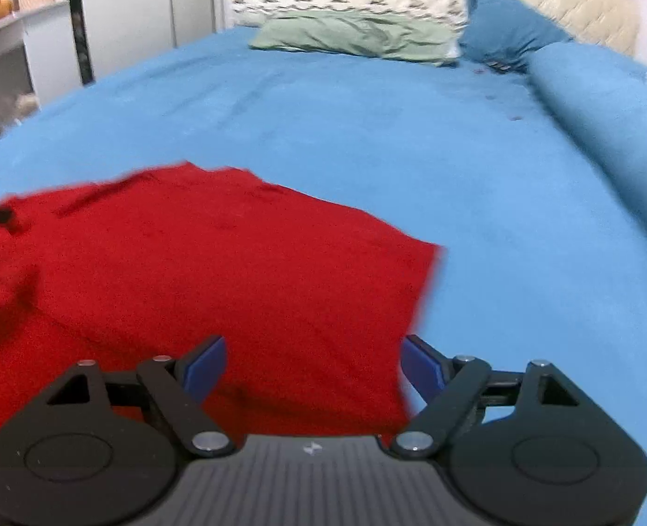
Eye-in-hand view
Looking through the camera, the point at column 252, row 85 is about 0.629 m away.
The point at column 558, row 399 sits 0.070 m from the camera.
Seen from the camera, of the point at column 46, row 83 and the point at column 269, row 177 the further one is the point at column 46, row 83.
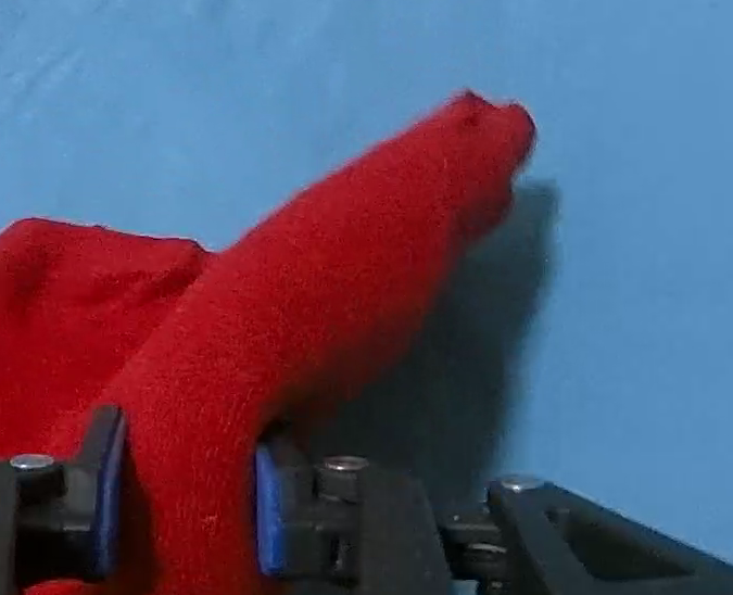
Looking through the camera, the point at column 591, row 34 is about 0.384 m away.
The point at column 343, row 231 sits 0.166 m from the camera.
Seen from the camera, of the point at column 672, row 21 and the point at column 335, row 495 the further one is the point at column 672, row 21.
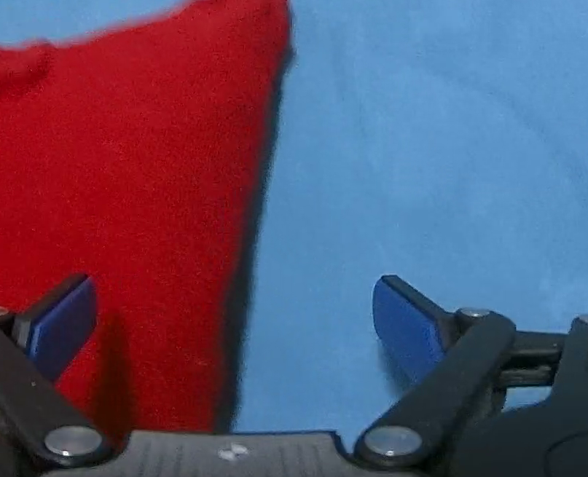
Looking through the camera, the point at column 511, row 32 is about 0.267 m away.
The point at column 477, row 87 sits 0.242 m from the camera.
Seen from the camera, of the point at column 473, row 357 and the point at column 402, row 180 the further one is the point at column 402, row 180.
